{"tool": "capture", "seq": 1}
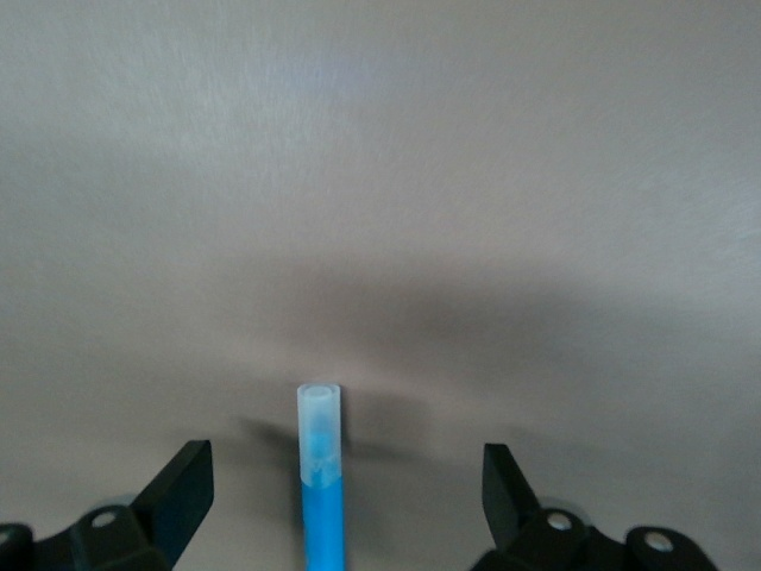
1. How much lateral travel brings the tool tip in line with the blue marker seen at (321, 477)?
1.2 cm left
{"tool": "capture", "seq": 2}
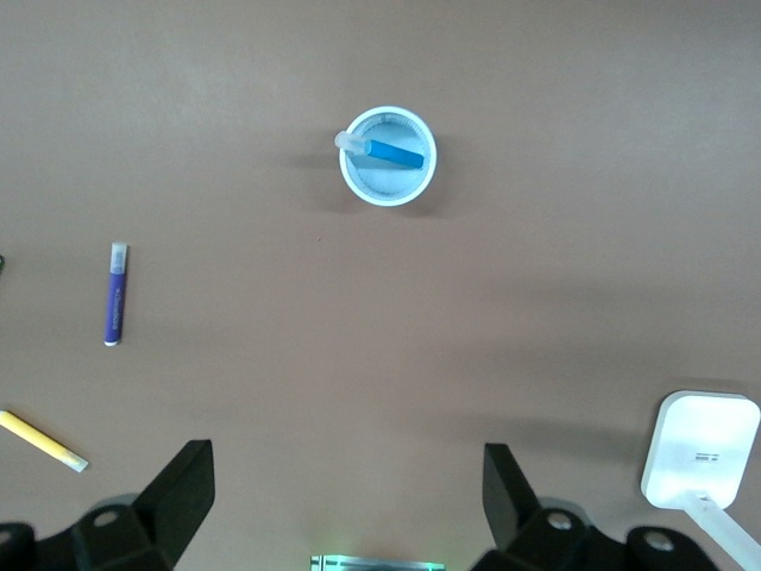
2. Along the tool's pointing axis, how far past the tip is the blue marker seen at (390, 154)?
31.1 cm
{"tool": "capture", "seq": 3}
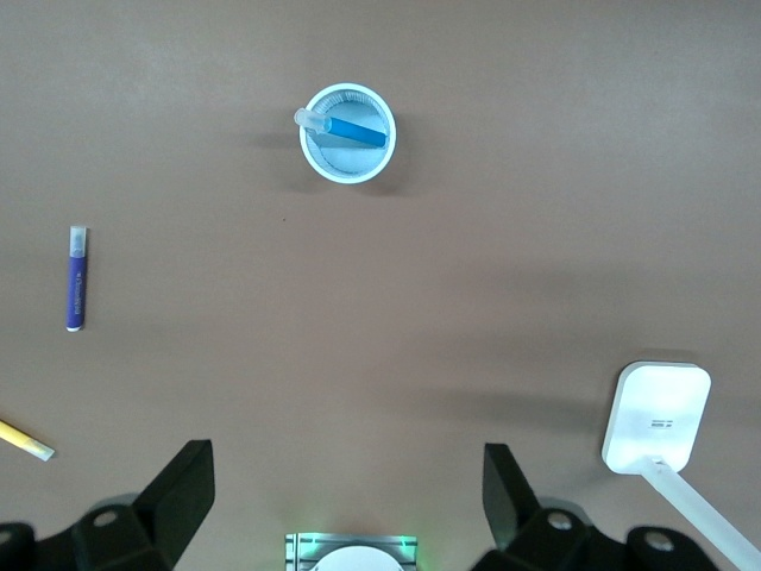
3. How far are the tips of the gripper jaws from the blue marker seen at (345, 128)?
35.8 cm
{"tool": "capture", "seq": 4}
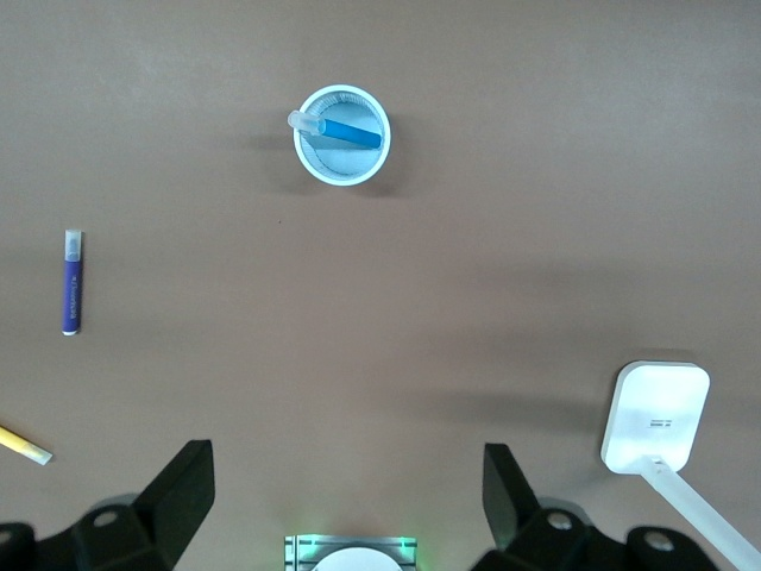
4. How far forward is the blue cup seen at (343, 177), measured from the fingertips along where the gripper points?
33.6 cm
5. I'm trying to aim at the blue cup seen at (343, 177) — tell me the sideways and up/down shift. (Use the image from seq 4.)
2.8 cm left and 13.6 cm up
